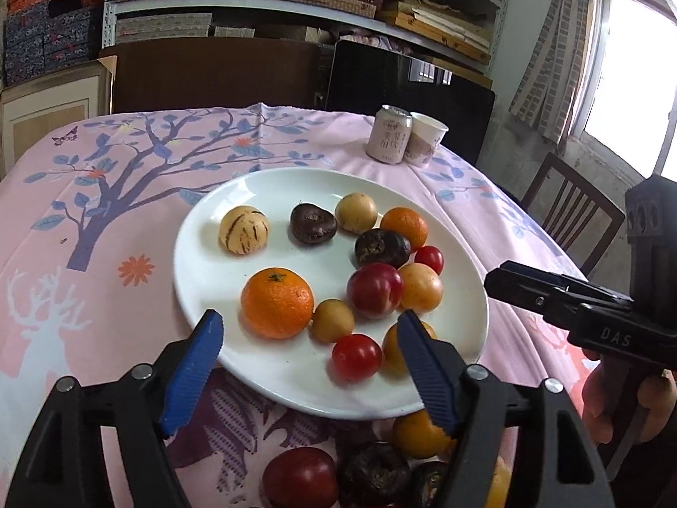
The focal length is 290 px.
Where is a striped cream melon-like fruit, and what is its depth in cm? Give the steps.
Position in the image: (244, 230)
Endpoints: (218, 229), (268, 232)
Size in the image = √((268 - 218)² + (232 - 229)²) = 50 px
Physical size ≈ 4.1 cm
Distance from the camera = focal length · physical size / size in the image = 290 · 4.1 / 50 = 23.8 cm
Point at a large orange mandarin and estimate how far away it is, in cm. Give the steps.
Position in the image: (276, 302)
Endpoints: (240, 304), (315, 303)
Size in the image = √((315 - 240)² + (304 - 303)²) = 75 px
Physical size ≈ 4.6 cm
Distance from the camera = focal length · physical size / size in the image = 290 · 4.6 / 75 = 17.8 cm
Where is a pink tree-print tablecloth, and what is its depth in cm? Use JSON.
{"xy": [78, 223], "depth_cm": 22.7}
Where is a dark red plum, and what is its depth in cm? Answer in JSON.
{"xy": [300, 479], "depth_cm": 9.8}
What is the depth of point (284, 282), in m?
0.170
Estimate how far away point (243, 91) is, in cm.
101.2
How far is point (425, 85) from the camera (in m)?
1.112
